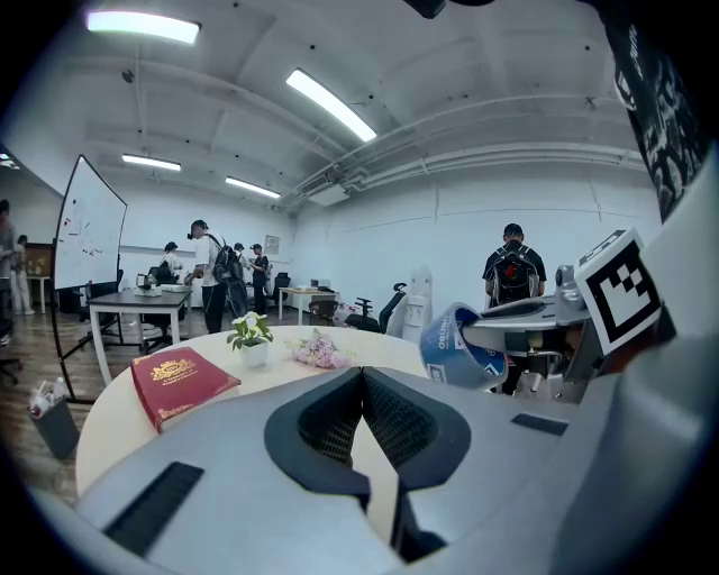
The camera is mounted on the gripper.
**depth from camera for point x=276, y=179
A) 165 cm
B) 359 cm**
B)

**Is point x=242, y=306 located more distant from the camera compared to point x=302, y=321?
A) No
B) Yes**
A)

**Tell me how far into the scene point x=357, y=235 sits, measured from the camera.
A) 212 cm
B) 610 cm
C) 359 cm**
C)

**Camera distance of point x=318, y=217?
A) 279 cm
B) 456 cm
C) 747 cm**
B)

**what is distance of point x=291, y=207 to the camera
A) 890 cm
B) 494 cm**
B)

**Tell me the distance from the camera to point x=275, y=166.
A) 315 cm
B) 153 cm
C) 36 cm
D) 75 cm**
A)

**Judging from the image, how far is point x=242, y=306 from point x=275, y=166?
A) 327 cm
B) 600 cm**
A)

